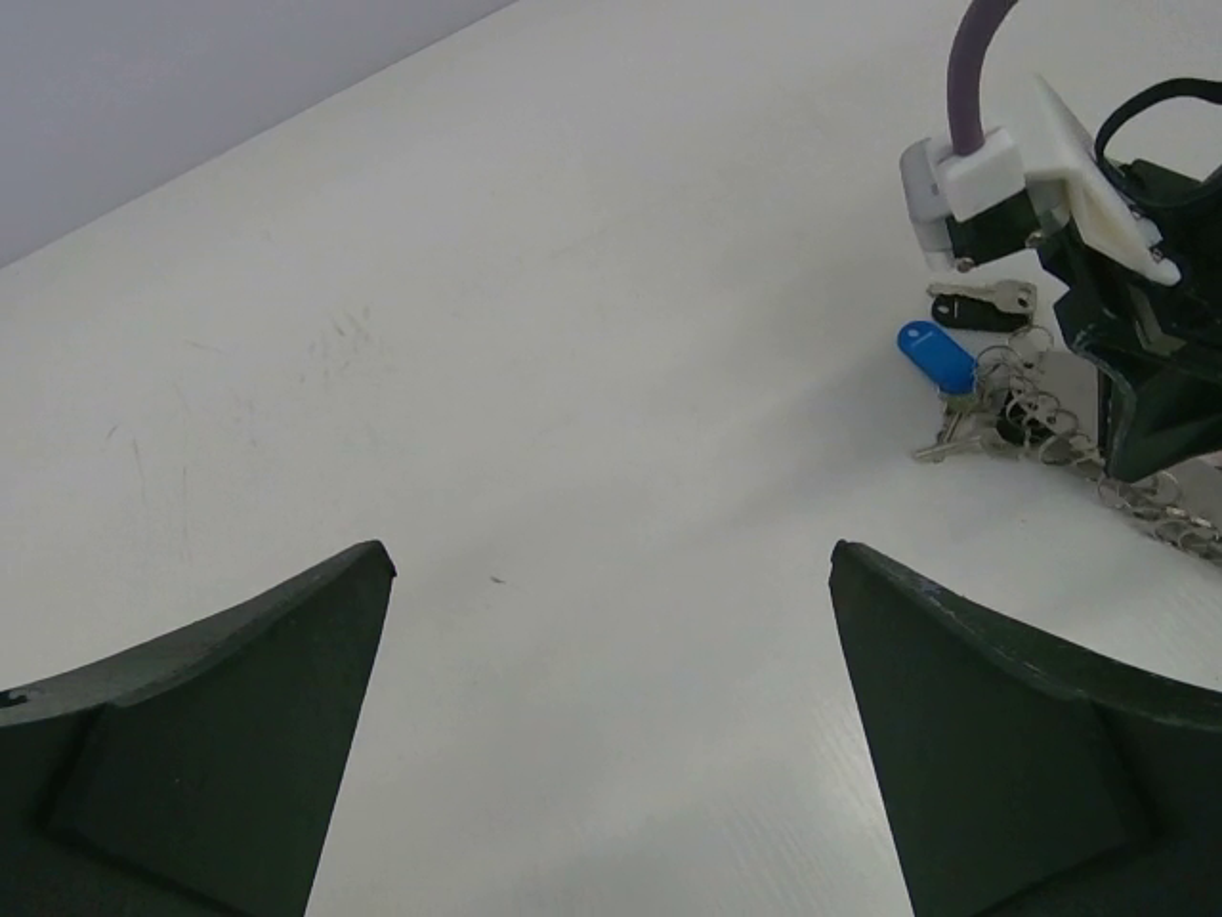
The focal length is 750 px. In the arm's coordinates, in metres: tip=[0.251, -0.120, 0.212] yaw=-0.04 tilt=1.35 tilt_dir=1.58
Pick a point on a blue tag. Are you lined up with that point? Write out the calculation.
Blue tag: at (927, 344)
Where the gripper would land if it went straight down: (692, 721)
Offset right in the image ~ 0.128 m
Offset up in the image ~ 0.170 m
Image right, in the arm's axes = (cos(yaw), sin(yaw)) = (cos(-0.04), sin(-0.04)) = (0.999, -0.040)
Image up, in the arm's axes = (-sin(yaw), cos(yaw)) = (0.040, 0.999)
Move = offset right * image right + offset up * image up = 0.128 * (0.999, -0.040) + 0.170 * (0.040, 0.999) = (0.135, 0.165) m
New position = tip + move = (0.251, -0.120) + (0.135, 0.165) = (0.386, 0.045) m
Length of the move = sqrt(0.135**2 + 0.165**2) = 0.213 m
Lined up (within 0.02 m)? 0.213 >= 0.02, so no
